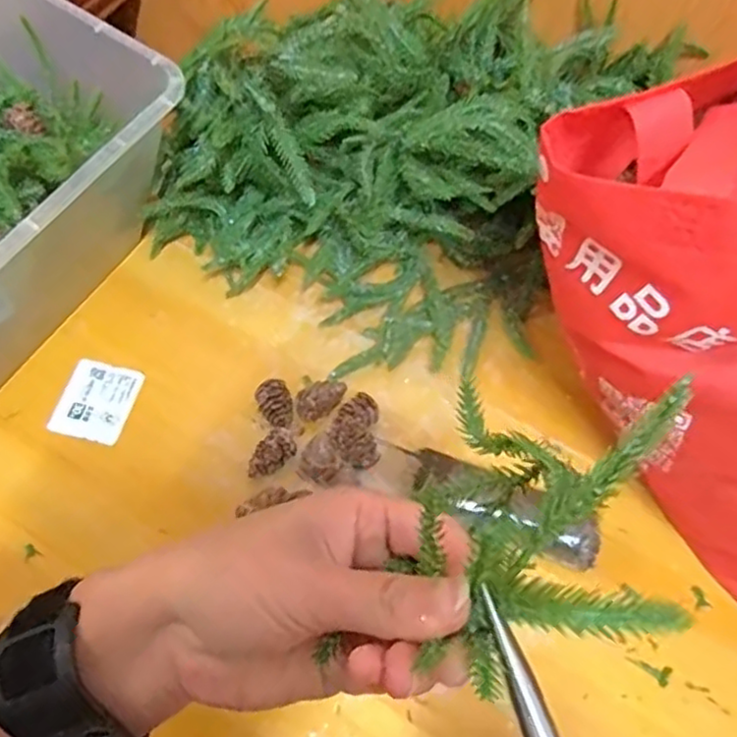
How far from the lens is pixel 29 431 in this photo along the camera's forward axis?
16.58 inches

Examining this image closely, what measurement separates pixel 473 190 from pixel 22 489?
36.3 centimetres

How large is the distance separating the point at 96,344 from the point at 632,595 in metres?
0.39

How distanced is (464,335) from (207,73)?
250 mm

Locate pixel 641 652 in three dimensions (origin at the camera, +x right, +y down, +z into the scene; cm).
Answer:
(15.2, 16.3, 39.5)

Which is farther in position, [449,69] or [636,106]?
[449,69]

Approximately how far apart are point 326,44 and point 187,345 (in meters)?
0.24

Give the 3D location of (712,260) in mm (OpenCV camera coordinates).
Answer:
(135, -41, 295)

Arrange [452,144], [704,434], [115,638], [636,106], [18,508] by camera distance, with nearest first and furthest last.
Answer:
[115,638] < [636,106] < [704,434] < [18,508] < [452,144]

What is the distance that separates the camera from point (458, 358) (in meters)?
0.49

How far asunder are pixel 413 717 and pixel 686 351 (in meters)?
0.23

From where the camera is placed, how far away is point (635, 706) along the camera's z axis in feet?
1.25

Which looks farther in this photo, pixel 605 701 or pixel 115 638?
pixel 605 701

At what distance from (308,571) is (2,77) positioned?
455 millimetres

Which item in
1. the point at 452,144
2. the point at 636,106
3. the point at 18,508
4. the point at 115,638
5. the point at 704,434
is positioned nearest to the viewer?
the point at 115,638

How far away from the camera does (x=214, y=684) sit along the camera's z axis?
0.20m

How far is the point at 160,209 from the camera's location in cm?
49.3

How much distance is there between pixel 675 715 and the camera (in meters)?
0.38

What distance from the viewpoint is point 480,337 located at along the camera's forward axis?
0.50m

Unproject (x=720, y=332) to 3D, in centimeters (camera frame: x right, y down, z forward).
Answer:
(15.2, -1.4, 32.3)

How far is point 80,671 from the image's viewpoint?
20.3 centimetres

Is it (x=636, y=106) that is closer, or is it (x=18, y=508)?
(x=636, y=106)

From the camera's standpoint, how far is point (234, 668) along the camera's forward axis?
205 mm
